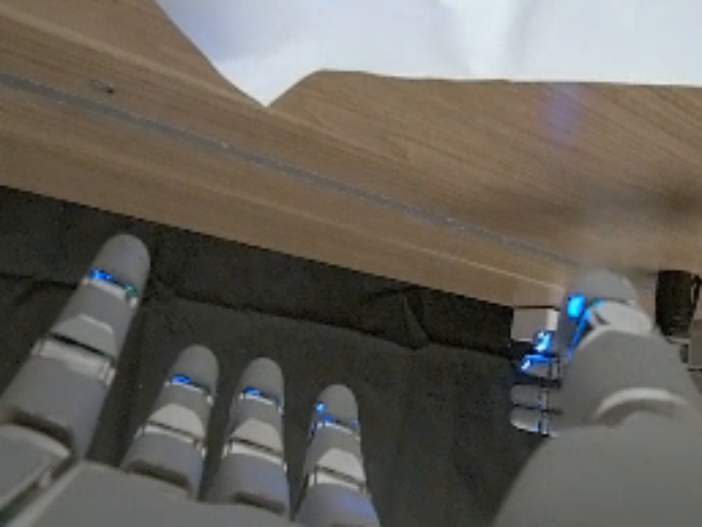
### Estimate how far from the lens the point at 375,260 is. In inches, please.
About 26.8 inches.

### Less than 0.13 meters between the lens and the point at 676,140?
No.

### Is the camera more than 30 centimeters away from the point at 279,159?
Yes.

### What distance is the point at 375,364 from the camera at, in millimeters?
About 872 millimeters.

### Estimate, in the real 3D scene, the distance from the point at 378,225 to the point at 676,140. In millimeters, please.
About 273 millimeters.

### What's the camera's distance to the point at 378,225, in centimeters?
About 54.8 centimeters.

